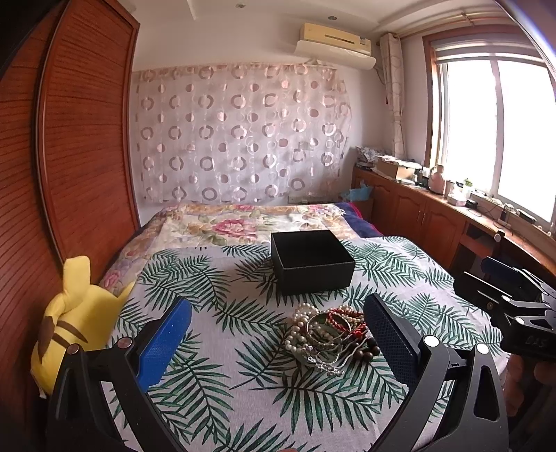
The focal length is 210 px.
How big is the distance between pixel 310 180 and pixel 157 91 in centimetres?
189.1

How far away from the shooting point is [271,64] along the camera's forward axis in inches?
63.77

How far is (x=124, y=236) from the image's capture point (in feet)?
3.317

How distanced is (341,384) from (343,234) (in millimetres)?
1062

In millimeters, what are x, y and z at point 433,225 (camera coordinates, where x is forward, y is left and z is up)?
(1231, -1116, 79)

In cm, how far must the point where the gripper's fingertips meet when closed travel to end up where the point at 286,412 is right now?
16.0

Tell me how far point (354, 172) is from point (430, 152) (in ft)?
3.031

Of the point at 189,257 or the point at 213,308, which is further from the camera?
the point at 189,257

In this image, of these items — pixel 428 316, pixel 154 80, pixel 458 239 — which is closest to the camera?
pixel 428 316

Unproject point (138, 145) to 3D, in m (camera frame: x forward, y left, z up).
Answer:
(1.709, 1.432, 0.942)

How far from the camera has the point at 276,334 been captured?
27.5 centimetres

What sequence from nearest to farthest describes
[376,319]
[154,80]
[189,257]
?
[376,319] < [189,257] < [154,80]

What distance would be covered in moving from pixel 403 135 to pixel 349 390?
238.2 centimetres

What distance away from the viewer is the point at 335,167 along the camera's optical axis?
7.207ft

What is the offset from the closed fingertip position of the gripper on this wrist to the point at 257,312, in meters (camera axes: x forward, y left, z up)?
(0.182, 0.030, -0.080)

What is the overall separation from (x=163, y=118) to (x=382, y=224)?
93.03 inches

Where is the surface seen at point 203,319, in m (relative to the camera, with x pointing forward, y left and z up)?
(0.290, 0.112, -0.124)

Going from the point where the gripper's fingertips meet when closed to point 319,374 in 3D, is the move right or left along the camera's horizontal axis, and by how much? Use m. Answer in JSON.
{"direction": "right", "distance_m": 0.050}

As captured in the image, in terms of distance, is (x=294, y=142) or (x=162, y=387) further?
(x=294, y=142)

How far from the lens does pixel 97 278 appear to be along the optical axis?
0.709m

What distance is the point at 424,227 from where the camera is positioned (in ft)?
4.355

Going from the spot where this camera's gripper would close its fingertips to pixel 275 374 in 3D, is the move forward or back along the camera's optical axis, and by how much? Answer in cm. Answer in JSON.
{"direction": "forward", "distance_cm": 8.8}

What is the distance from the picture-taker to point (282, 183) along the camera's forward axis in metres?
2.211

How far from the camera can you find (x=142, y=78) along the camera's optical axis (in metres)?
1.389

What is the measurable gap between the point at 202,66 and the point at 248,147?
3.344 ft

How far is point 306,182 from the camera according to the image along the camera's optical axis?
223.2cm

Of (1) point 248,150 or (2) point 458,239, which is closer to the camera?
(2) point 458,239
